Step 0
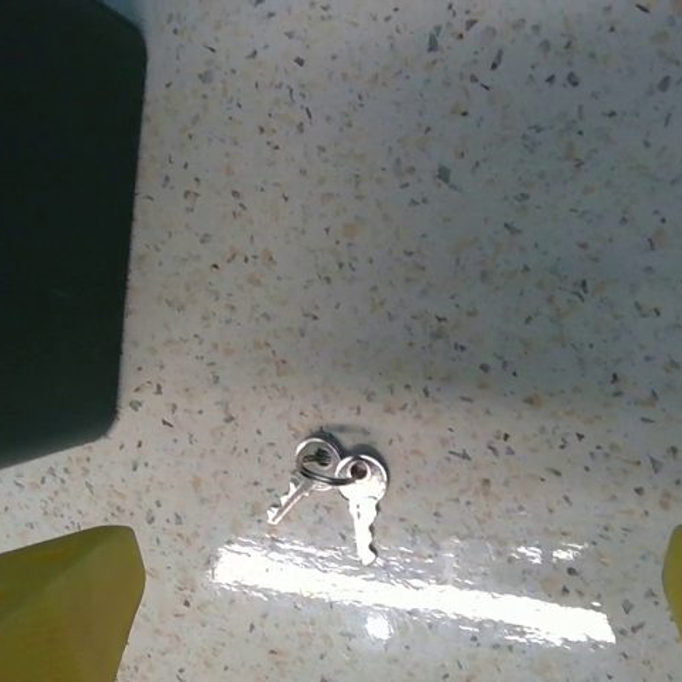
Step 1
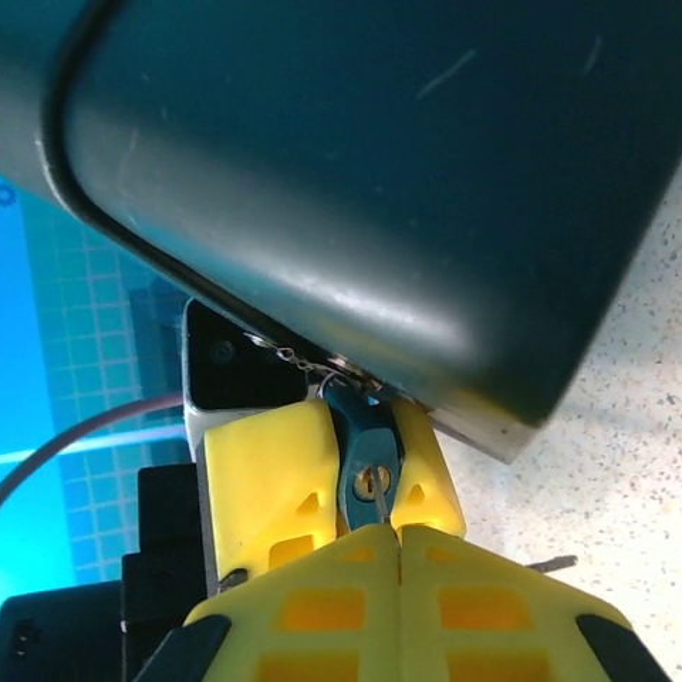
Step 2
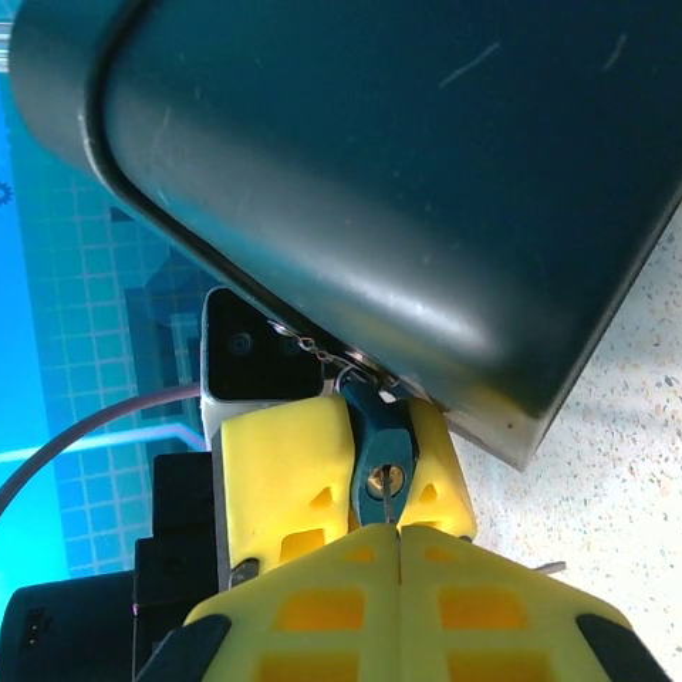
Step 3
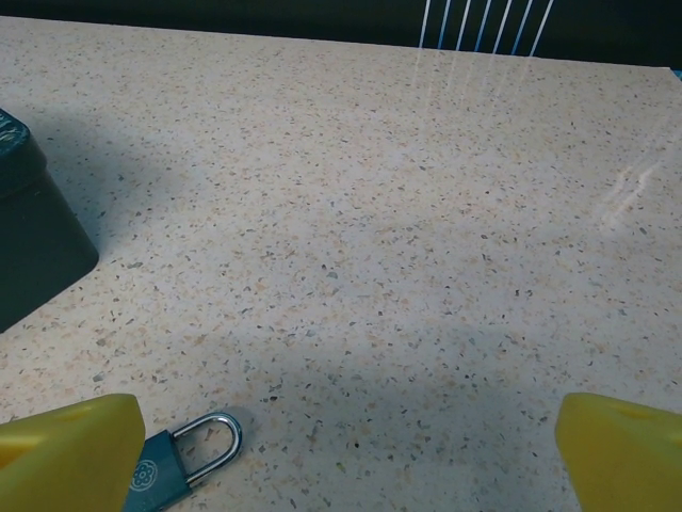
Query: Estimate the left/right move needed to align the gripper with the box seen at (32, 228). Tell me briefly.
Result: Should be 13.2 centimeters to the left.
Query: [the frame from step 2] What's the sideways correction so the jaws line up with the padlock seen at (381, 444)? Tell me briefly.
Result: Just about 0.4 centimeters to the left.
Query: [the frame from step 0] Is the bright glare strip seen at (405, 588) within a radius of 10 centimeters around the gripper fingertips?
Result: Yep
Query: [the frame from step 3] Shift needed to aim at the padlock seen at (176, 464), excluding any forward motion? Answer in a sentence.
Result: Translate 6.0 centimeters to the left and 5.6 centimeters down.
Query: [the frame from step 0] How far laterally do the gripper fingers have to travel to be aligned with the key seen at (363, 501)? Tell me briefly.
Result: About 0.9 centimeters to the left, I think.
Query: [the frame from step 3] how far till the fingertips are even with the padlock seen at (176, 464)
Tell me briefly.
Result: 3.0 centimeters forward.
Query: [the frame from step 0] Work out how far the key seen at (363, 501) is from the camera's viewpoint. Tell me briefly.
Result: 14.5 centimeters.
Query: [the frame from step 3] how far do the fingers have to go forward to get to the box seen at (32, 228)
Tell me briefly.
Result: The box seen at (32, 228): 9.3 centimeters.
